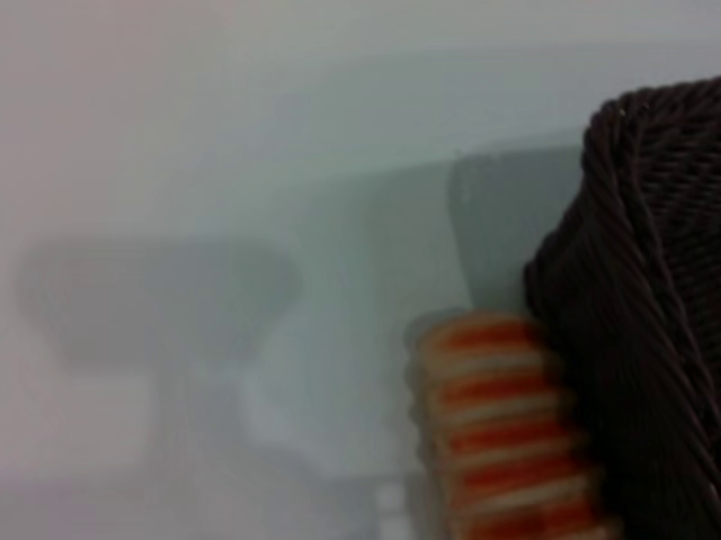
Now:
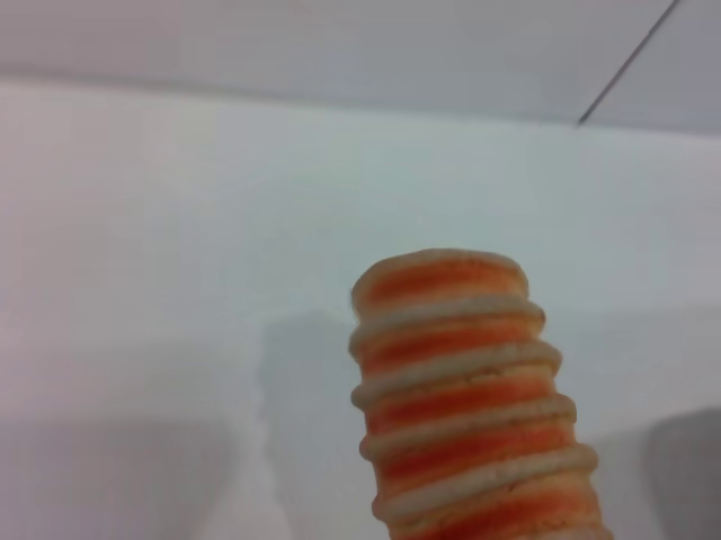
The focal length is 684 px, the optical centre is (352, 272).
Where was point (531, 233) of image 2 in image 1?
out of view
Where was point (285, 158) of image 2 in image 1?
out of view
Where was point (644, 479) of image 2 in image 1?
[441, 210]
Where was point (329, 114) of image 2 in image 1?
out of view
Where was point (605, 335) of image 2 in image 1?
[424, 65]
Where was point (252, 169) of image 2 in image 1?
out of view
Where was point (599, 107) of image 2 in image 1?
out of view
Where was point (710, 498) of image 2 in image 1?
[513, 226]
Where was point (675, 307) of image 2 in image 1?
[516, 30]
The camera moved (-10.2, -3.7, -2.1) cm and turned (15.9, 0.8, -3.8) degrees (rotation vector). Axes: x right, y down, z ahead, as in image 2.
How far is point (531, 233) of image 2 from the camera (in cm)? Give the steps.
Match in image 1: out of view, so can't triangulate
Estimated depth ≈ 40.6 cm
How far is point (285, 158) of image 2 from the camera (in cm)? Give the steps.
Match in image 1: out of view, so can't triangulate
Estimated depth ≈ 38.6 cm
